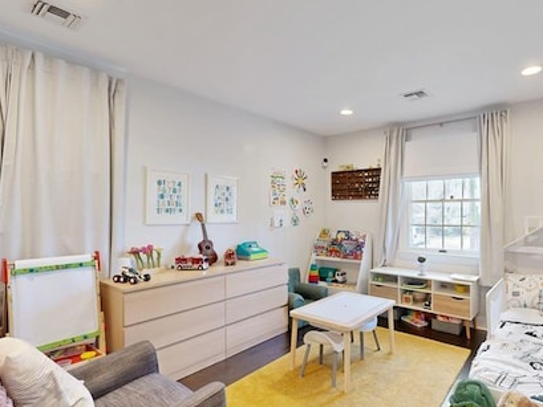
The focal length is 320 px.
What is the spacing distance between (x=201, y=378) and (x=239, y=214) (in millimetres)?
1703

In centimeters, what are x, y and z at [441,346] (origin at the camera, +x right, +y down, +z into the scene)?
(169, 142, 292)

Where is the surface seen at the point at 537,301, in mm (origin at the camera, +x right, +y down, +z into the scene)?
(2385, 884, 2509)

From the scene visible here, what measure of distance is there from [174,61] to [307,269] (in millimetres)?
3053

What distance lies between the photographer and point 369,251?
416 centimetres

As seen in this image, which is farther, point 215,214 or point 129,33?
point 215,214

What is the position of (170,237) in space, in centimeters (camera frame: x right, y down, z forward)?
(-92, 33, 326)

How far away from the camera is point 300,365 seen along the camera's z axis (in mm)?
2756

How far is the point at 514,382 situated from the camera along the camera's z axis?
1537 millimetres

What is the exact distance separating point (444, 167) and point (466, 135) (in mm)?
430

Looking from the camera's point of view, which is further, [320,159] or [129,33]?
[320,159]

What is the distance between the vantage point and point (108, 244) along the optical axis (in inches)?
111

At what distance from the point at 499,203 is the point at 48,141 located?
13.0 ft

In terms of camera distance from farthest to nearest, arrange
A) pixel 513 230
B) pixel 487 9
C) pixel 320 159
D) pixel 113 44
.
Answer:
pixel 320 159, pixel 513 230, pixel 113 44, pixel 487 9

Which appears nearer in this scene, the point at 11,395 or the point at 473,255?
the point at 11,395

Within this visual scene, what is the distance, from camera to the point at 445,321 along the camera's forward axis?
3.25 meters

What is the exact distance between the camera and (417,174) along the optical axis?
3799 mm

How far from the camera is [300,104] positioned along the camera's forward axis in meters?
3.46

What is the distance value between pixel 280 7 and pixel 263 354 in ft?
9.14

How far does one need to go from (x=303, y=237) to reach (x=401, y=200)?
1444 millimetres

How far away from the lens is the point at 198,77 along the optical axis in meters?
2.97

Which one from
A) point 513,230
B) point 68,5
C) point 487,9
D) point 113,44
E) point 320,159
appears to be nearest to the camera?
point 487,9

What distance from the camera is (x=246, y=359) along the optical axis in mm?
2954
